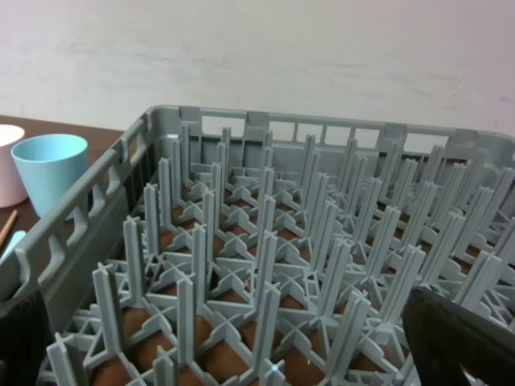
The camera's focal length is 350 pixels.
1. If you faced the camera, which of your ears, left or right, would be nearer to the pink cup located at (0,178)? Return JSON.
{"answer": "right"}
2. If the gripper shifted slightly right, as seen from its camera, would its distance to the pink cup located at (0,178) become larger or smaller? Return JSON.
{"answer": "larger"}
